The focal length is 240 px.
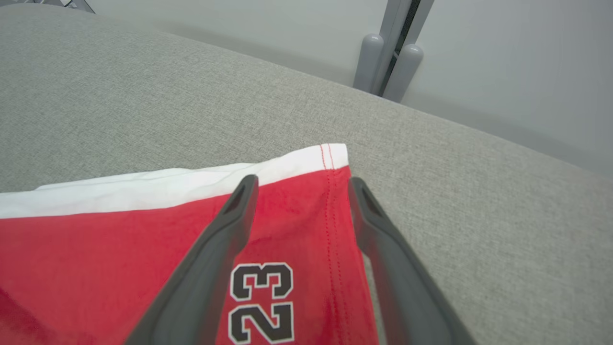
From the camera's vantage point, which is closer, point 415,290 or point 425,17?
point 415,290

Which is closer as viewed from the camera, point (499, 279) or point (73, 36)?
point (499, 279)

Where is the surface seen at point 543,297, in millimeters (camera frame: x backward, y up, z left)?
(-133, -78, -144)

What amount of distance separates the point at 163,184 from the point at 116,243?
0.044m

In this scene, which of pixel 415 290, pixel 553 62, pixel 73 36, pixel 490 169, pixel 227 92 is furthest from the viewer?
pixel 553 62

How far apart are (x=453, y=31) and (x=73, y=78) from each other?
0.506 meters

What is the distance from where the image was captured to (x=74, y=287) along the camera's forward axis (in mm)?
126

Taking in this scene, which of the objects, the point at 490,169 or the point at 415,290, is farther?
the point at 490,169

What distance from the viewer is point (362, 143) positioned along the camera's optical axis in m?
0.184

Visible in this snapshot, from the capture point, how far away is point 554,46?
314 millimetres

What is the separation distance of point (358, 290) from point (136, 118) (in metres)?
0.216

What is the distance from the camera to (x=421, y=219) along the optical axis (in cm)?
15.4

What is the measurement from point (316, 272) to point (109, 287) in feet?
0.390

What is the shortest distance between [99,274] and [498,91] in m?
0.575

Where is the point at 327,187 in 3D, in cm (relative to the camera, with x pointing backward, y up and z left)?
(-15.5, -1.2, -1.4)

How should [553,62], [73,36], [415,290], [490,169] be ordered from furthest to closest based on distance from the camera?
[553,62] → [73,36] → [490,169] → [415,290]

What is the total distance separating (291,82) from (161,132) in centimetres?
12.1

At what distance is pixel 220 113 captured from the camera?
19.8 centimetres

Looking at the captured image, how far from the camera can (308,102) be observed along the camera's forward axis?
20.6cm

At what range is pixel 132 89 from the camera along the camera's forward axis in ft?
0.697

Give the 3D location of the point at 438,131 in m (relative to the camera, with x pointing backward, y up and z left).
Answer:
(-0.195, 0.033, -0.112)

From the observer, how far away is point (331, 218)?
147 mm

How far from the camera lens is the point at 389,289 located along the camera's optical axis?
63 millimetres
